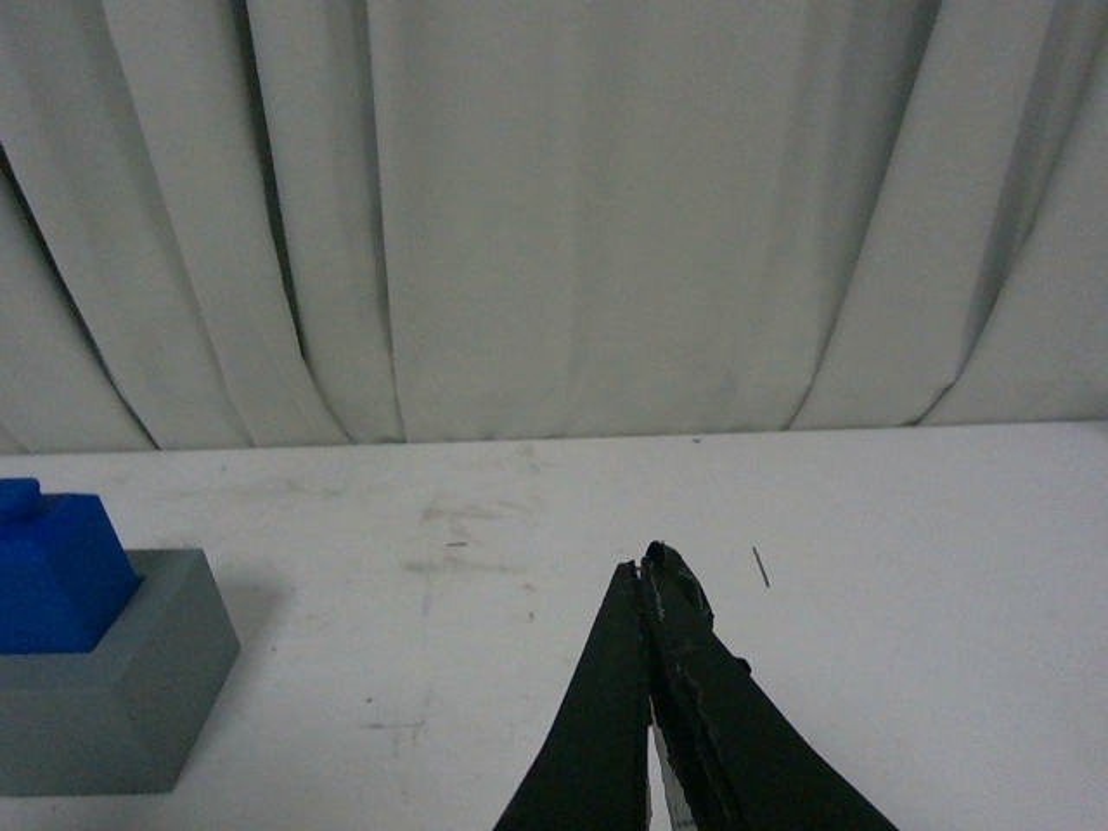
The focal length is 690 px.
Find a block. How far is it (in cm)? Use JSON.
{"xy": [66, 575], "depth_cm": 29.5}
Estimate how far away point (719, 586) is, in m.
0.449
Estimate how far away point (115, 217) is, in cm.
45.6
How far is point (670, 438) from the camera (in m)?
0.598
